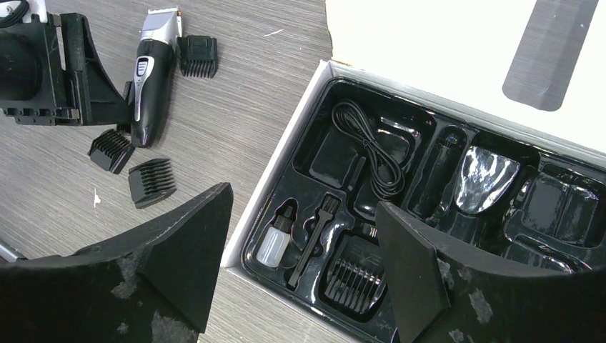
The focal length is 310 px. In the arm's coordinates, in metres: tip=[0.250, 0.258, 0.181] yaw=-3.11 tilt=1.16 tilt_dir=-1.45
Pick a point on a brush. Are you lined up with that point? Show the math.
Brush: at (315, 236)
Where the gripper would land if it went straight down: (329, 229)
Gap right in the picture ~ -0.012 m
Gap up in the picture ~ -0.006 m
Picture right, in the arm's axes = (cos(yaw), sin(yaw)) = (cos(-3.11), sin(-3.11)) = (-1.000, -0.032)
Picture up, in the arm's axes = (-sin(yaw), cos(yaw)) = (0.032, -1.000)
Move = gap right * picture right + gap up * picture up = -0.012 * (-1.000, -0.032) + (-0.006) * (0.032, -1.000) = (0.012, 0.006) m
Goal = tip + move = (0.250, 0.258) + (0.012, 0.006) = (0.262, 0.264) m
Length of the move = sqrt(0.012**2 + 0.006**2) = 0.013 m
Lined up (within 0.02 m)? 0.013 < 0.02, so yes
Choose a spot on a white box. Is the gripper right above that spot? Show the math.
White box: at (429, 43)
Where the gripper would land if it went straight down: (329, 229)
Gap right in the picture ~ 0.094 m
Gap up in the picture ~ 0.163 m
Picture right, in the arm's axes = (cos(yaw), sin(yaw)) = (cos(-3.11), sin(-3.11)) = (-1.000, -0.032)
Picture up, in the arm's axes = (-sin(yaw), cos(yaw)) = (0.032, -1.000)
Move = gap right * picture right + gap up * picture up = 0.094 * (-1.000, -0.032) + 0.163 * (0.032, -1.000) = (-0.089, -0.166) m
Goal = tip + move = (0.250, 0.258) + (-0.089, -0.166) = (0.161, 0.092) m
Length of the move = sqrt((-0.089)**2 + (-0.166)**2) = 0.188 m
Lined up (within 0.02 m)? 0.188 >= 0.02, so no
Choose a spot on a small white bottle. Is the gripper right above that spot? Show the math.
Small white bottle: at (271, 244)
Where the gripper would land if it went straight down: (329, 229)
Gap right in the picture ~ -0.051 m
Gap up in the picture ~ -0.012 m
Picture right, in the arm's axes = (cos(yaw), sin(yaw)) = (cos(-3.11), sin(-3.11)) = (-1.000, -0.032)
Picture up, in the arm's axes = (-sin(yaw), cos(yaw)) = (0.032, -1.000)
Move = gap right * picture right + gap up * picture up = -0.051 * (-1.000, -0.032) + (-0.012) * (0.032, -1.000) = (0.051, 0.014) m
Goal = tip + move = (0.250, 0.258) + (0.051, 0.014) = (0.301, 0.272) m
Length of the move = sqrt(0.051**2 + 0.014**2) = 0.053 m
Lined up (within 0.02 m)? 0.053 >= 0.02, so no
